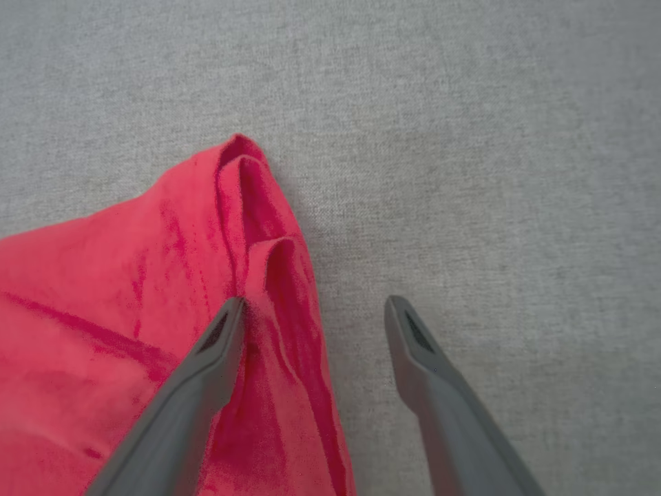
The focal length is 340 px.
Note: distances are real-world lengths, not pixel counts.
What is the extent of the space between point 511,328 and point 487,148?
64mm

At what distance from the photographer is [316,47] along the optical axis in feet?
0.47

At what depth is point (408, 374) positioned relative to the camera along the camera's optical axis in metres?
0.09

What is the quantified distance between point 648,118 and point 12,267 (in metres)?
0.24

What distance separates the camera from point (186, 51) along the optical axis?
15.0cm

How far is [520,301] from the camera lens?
0.377 ft

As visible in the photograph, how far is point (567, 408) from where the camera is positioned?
0.354 feet

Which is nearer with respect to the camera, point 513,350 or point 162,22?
point 513,350

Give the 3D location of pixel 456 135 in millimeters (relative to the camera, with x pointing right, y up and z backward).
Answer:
(46, 42, -129)

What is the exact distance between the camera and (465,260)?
11.9 centimetres

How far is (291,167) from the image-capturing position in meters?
0.13

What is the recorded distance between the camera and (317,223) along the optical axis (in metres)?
0.12

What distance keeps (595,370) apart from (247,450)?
112 mm

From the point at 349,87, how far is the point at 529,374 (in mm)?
121

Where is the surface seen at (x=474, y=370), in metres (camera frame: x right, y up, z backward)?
(0.046, -0.040, -0.112)

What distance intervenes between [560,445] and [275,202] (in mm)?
118

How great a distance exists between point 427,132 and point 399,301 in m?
0.07

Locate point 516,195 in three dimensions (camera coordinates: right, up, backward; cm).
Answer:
(6.4, 1.8, -12.2)

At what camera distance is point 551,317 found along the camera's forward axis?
0.11 metres

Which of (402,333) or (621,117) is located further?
(621,117)
